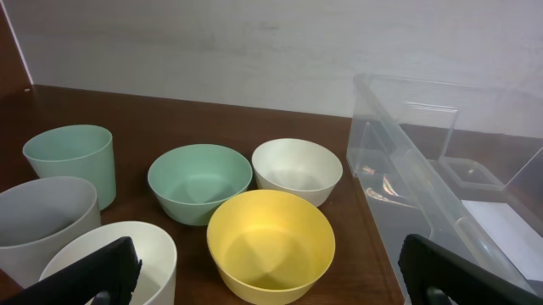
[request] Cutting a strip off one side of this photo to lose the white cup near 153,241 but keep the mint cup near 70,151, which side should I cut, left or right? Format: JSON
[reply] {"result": "right"}
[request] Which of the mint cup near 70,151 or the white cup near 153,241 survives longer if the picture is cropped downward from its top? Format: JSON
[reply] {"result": "the white cup"}
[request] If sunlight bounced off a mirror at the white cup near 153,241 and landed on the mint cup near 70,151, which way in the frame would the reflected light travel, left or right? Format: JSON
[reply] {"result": "left"}
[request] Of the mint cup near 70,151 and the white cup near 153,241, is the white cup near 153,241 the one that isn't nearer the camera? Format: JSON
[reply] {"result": "no"}
